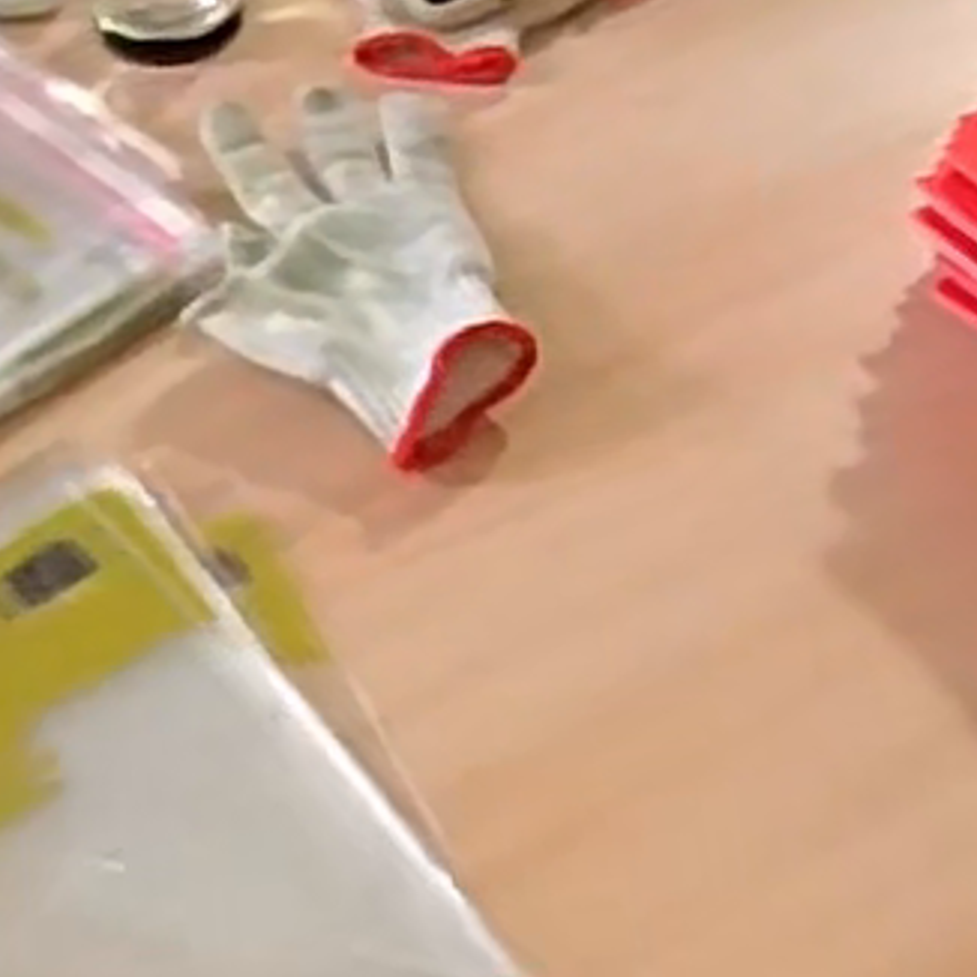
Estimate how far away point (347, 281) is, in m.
0.729
